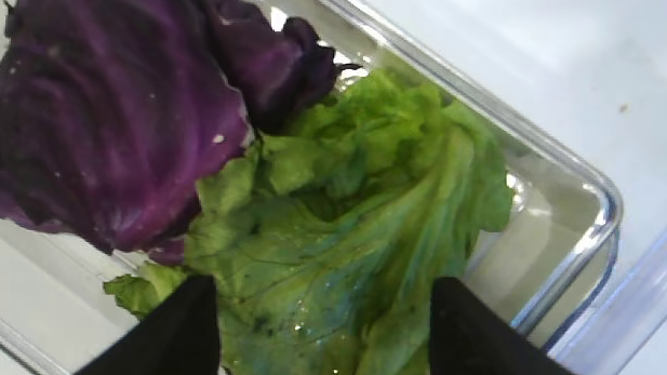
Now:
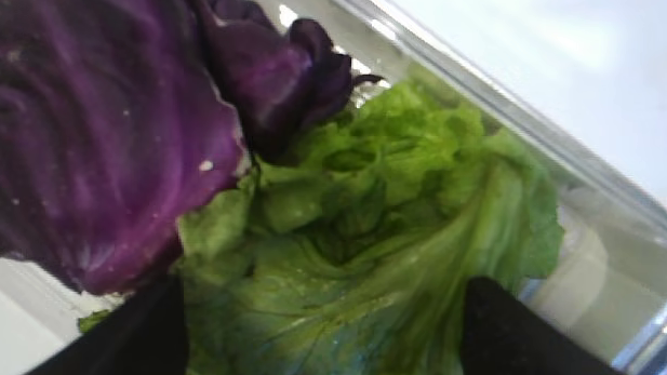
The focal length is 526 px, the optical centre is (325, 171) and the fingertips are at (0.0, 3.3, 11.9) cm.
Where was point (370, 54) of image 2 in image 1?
[350, 47]
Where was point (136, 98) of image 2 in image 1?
[160, 84]
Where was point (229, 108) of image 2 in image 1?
[235, 92]
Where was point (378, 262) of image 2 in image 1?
[361, 217]
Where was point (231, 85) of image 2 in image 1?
[236, 73]
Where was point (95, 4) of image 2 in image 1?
[122, 8]
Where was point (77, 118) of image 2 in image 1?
[109, 101]
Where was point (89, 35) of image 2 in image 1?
[118, 33]
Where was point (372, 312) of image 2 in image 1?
[356, 258]
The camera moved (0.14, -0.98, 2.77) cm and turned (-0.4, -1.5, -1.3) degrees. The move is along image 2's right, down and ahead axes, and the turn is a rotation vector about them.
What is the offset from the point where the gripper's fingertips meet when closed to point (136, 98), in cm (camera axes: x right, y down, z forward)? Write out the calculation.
In image 1: (160, 84)
Lens distortion: small
With the camera's turn undone = (160, 84) rotated by (0.4, 1.5, 1.3) degrees = (177, 77)
Disparity in x = 177 - 136 = 41 px
Pixels from centre = 177 - 325 = -148 px
Depth = (focal length * move right - pixels from centre * move ahead) / disparity = (526 * 0.14 - (-148) * 2.77) / 41 = (73.64 - (-409.96)) / 41 = 483.6 / 41 = 11.8 cm
Right of the camera = (x - centre x) * depth / focal length = (136 - 325) * 11.8 / 526 = -4.2 cm
Down from the camera = (y - centre y) * depth / focal length = (98 - 171) * 11.8 / 526 = -1.6 cm
From the fingertips = (right, down, depth) - fingertips = (-4.2, -1.6, 11.8) - (0.0, 3.3, 11.9) = (-4.2, -4.9, -0.1) cm
Between the fingers? no
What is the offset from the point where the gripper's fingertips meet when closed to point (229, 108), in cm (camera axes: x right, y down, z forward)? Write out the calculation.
In image 1: (235, 92)
Lens distortion: small
With the camera's turn undone = (235, 92) rotated by (0.4, 1.5, 1.3) degrees = (251, 87)
Disparity in x = 251 - 229 = 22 px
Pixels from centre = 251 - 325 = -74 px
Depth = (focal length * move right - pixels from centre * move ahead) / disparity = (526 * 0.14 - (-74) * 2.77) / 22 = (73.64 - (-204.98)) / 22 = 278.62 / 22 = 12.7 cm
Right of the camera = (x - centre x) * depth / focal length = (229 - 325) * 12.7 / 526 = -2.3 cm
Down from the camera = (y - centre y) * depth / focal length = (108 - 171) * 12.7 / 526 = -1.5 cm
From the fingertips = (right, down, depth) - fingertips = (-2.3, -1.5, 12.7) - (0.0, 3.3, 11.9) = (-2.3, -4.8, 0.8) cm
Between the fingers? no
